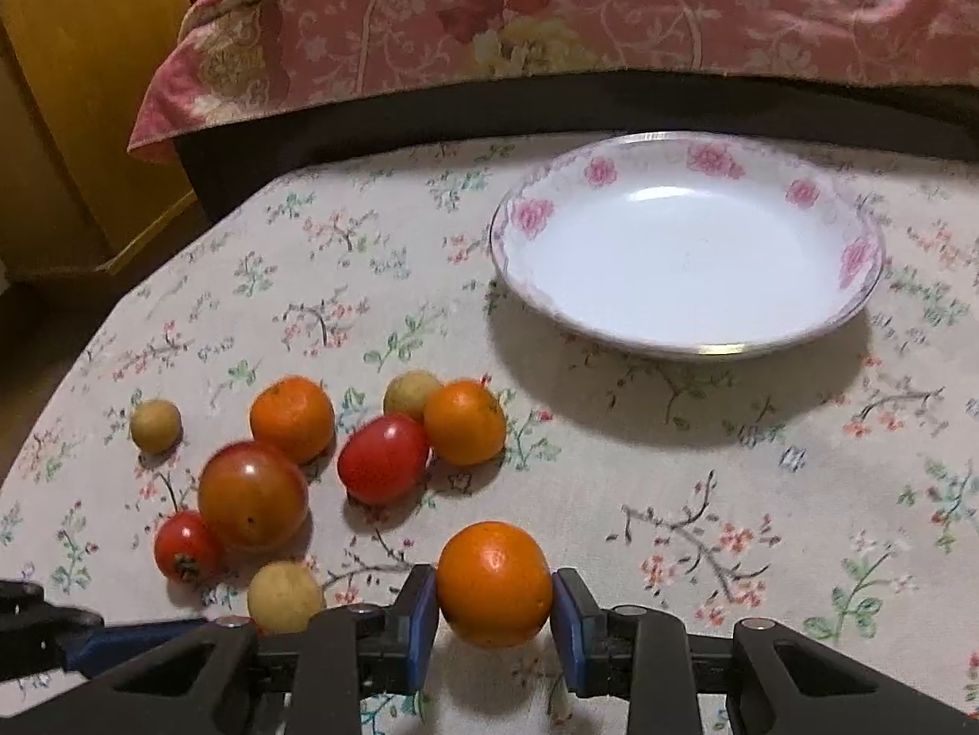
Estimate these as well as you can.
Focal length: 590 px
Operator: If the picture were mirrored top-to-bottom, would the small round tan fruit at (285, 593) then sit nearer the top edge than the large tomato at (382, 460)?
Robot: Yes.
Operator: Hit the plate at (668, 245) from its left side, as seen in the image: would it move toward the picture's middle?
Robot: No.
